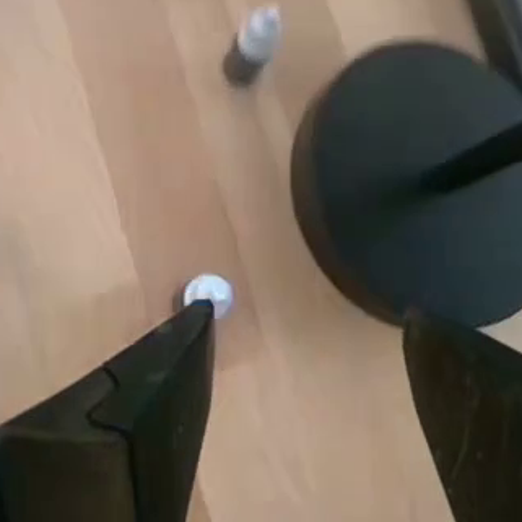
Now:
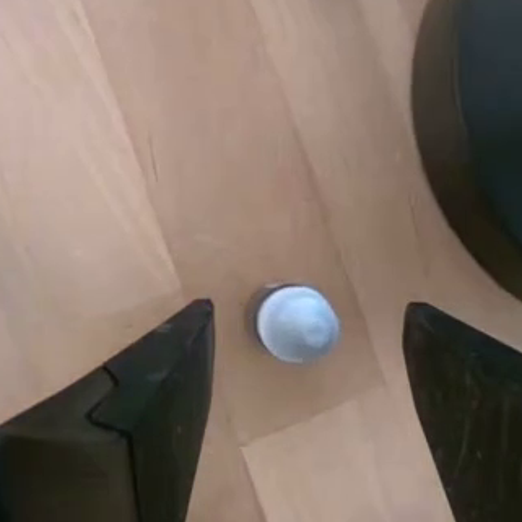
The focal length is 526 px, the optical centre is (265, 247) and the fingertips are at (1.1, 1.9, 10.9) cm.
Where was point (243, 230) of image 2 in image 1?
[180, 241]
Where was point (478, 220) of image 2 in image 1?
[328, 247]
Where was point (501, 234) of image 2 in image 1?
[341, 256]
